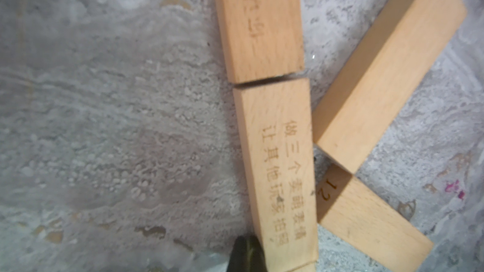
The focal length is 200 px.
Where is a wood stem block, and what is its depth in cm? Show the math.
Position in the image: (422, 15)
Edge pixels: (359, 44), (417, 84)
Span in the image = √((417 - 359)² + (84 - 44)²) = 70 px
True span ≈ 2.8 cm
Distance = focal length · true span / span in the image = 200 · 2.8 / 70 = 8.0 cm
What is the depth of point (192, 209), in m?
0.086
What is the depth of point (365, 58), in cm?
7.9
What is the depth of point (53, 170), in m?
0.070
